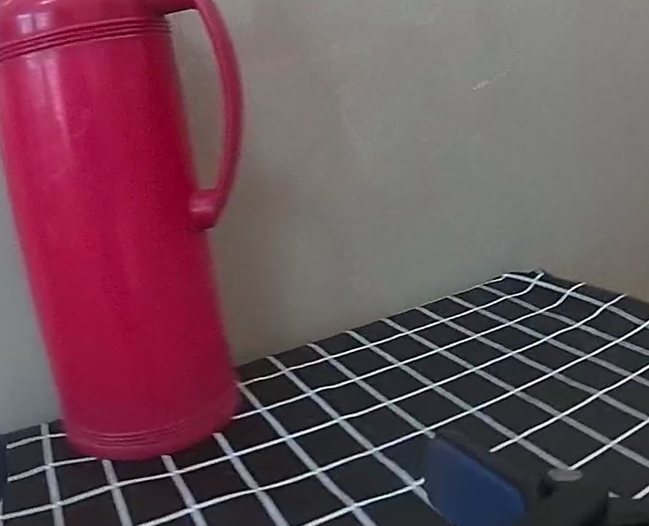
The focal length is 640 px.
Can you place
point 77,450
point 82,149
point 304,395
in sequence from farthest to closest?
point 304,395 → point 77,450 → point 82,149

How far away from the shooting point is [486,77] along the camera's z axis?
0.64 metres

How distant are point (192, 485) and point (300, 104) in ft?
1.09

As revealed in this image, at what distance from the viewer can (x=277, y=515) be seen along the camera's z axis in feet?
1.11

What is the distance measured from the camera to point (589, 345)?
487mm

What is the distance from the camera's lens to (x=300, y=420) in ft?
1.43

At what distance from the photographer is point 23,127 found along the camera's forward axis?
0.36m

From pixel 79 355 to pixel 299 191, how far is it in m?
0.25

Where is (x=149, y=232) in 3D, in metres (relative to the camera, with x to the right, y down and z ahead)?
(-0.108, -0.019, 0.391)

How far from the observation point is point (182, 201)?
1.326 feet

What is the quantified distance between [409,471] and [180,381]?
6.32 inches

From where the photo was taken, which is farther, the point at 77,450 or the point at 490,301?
the point at 490,301

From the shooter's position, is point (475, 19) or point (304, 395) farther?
point (475, 19)

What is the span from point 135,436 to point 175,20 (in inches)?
12.69

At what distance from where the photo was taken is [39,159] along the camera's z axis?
0.37 meters

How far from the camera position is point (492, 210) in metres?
0.67

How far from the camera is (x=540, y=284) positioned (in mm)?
622

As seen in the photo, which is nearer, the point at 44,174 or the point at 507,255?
the point at 44,174

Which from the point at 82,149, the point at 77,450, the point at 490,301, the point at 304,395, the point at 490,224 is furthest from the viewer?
the point at 490,224

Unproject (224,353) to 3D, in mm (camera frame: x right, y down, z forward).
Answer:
(-70, 64, 445)

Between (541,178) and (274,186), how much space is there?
1.064ft

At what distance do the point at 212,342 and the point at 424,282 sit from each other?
27.4 centimetres

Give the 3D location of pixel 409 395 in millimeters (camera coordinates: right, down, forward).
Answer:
(62, 94, 456)
